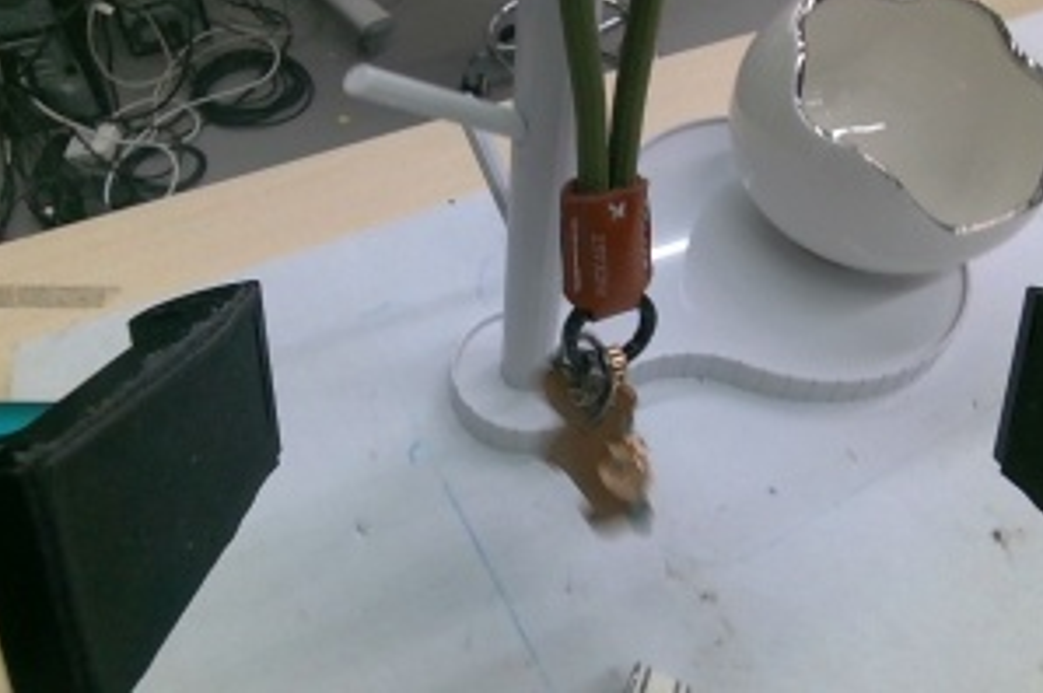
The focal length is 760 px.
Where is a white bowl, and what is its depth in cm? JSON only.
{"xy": [897, 113], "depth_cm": 35.7}
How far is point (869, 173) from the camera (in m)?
0.276
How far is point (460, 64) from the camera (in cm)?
153.4
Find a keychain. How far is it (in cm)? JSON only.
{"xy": [593, 362], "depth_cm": 19.6}
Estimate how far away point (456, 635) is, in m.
0.242
